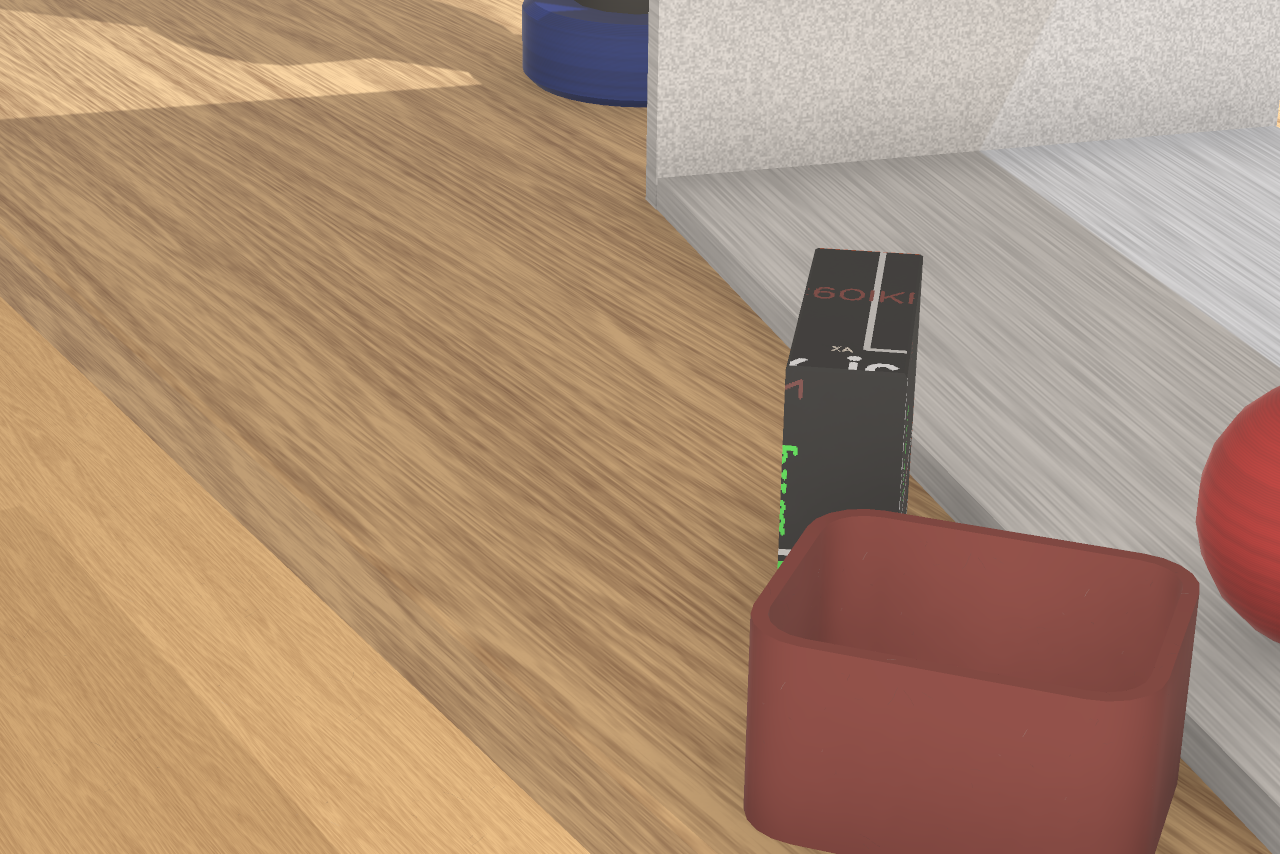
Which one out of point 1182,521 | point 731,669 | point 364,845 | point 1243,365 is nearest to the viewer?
point 731,669

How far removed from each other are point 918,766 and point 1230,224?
1.367 ft

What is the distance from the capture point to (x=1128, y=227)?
2.948 ft

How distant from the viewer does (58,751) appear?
2.395 meters

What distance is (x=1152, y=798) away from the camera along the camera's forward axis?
0.539 metres

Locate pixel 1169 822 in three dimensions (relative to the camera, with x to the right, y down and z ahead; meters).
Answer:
(0.118, 0.088, 0.570)

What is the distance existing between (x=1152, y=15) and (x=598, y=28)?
0.225m

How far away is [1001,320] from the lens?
81.5 centimetres

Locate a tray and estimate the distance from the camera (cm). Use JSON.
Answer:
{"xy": [959, 729], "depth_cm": 53.4}

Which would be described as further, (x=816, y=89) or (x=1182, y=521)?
(x=816, y=89)

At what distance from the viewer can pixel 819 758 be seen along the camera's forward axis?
0.549 meters

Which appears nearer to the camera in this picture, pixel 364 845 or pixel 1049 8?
pixel 1049 8

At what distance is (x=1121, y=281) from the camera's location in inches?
33.43

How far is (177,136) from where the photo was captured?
3.340 feet

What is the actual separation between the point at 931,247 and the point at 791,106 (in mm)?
100

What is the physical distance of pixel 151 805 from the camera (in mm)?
2313

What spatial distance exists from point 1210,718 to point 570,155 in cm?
47.6

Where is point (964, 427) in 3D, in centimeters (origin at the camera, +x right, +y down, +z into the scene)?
(9.3, 0.0, 73.8)
